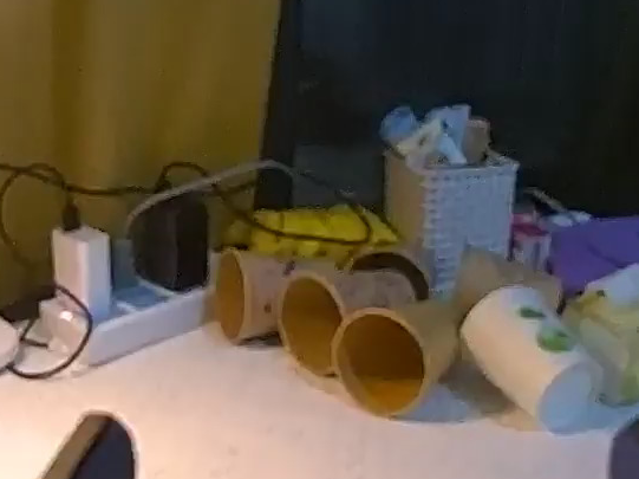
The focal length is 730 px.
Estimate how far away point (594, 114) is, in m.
1.193
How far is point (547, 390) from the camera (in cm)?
42.1
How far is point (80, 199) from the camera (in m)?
0.522
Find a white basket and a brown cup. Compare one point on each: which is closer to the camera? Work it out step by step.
White basket: at (454, 208), depth ≈ 62.4 cm
Brown cup: at (315, 299), depth ≈ 51.7 cm
Depths: 51.7 < 62.4
Closer to the camera: brown cup
